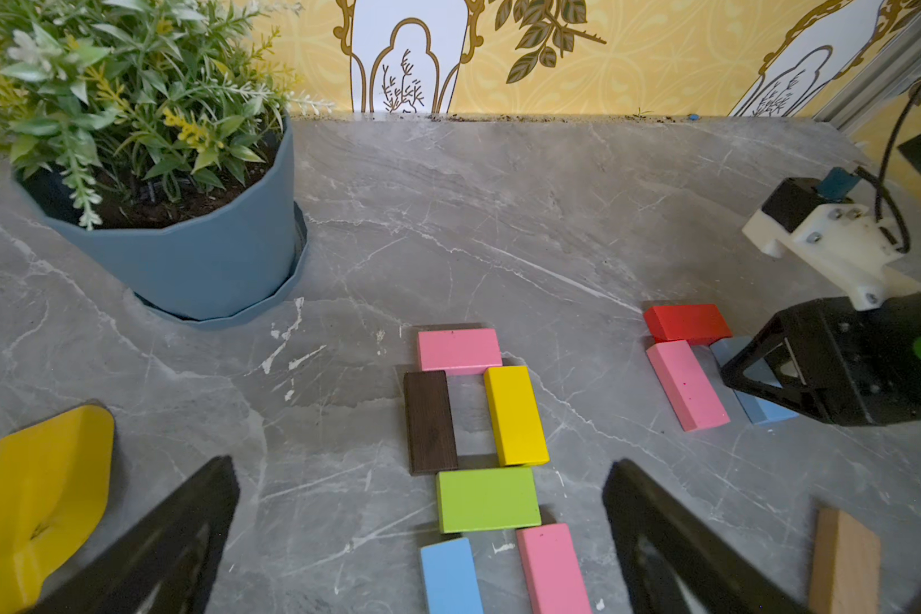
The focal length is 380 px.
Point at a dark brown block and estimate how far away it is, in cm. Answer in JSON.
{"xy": [429, 424], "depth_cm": 24.8}
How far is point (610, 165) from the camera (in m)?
0.440
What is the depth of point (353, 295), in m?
0.310
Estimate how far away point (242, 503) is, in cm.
22.6
